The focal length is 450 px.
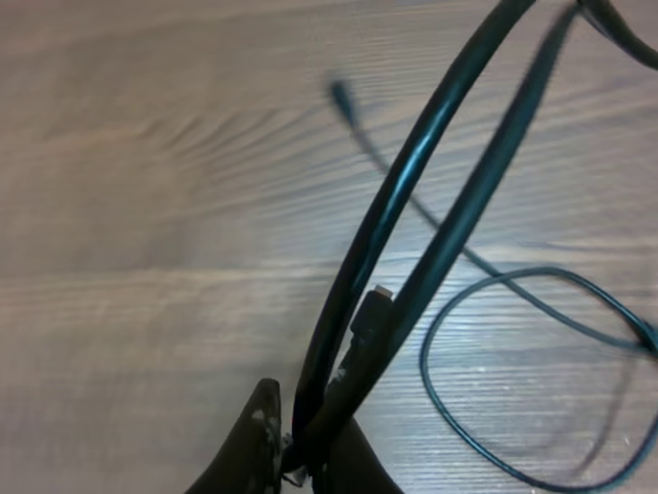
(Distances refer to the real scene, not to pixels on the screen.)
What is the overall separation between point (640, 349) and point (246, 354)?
0.27 m

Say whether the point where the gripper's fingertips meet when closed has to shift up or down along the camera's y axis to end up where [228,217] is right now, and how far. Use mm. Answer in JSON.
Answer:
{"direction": "up", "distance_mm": 56}

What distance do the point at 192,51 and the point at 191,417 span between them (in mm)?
287

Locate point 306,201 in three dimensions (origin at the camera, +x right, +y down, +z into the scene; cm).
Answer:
(-1.7, -3.4, 33.3)

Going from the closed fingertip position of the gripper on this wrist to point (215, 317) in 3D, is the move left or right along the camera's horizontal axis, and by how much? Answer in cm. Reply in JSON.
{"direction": "left", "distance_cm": 7.6}

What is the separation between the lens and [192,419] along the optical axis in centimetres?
30.4

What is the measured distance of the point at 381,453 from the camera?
29.7 centimetres

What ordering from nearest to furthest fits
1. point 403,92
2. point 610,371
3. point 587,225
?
point 610,371 < point 587,225 < point 403,92

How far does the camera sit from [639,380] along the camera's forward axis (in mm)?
302

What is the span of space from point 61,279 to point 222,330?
0.434 feet

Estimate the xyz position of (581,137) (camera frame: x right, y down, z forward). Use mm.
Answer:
(187, -81, 337)

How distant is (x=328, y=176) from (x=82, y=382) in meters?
0.23

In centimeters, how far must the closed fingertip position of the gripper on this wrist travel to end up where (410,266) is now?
23.6

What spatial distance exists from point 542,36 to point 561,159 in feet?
0.34

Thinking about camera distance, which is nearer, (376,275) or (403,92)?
(376,275)

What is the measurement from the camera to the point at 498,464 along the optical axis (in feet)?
0.96

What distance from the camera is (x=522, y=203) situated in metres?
0.33

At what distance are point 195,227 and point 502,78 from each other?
261mm

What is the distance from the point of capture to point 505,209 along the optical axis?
328 mm

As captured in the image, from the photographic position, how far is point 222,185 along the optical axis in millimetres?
338

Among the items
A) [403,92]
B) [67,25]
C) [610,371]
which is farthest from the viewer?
[67,25]

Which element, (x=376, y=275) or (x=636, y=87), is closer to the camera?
(x=376, y=275)

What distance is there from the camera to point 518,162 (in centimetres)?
33.4

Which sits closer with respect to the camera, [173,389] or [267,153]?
[173,389]

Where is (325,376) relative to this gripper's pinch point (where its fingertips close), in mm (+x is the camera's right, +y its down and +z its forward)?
(5, -11, -16)

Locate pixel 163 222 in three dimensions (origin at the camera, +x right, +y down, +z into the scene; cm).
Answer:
(-12.6, -1.8, 33.3)

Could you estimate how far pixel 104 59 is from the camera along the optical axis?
0.36 meters
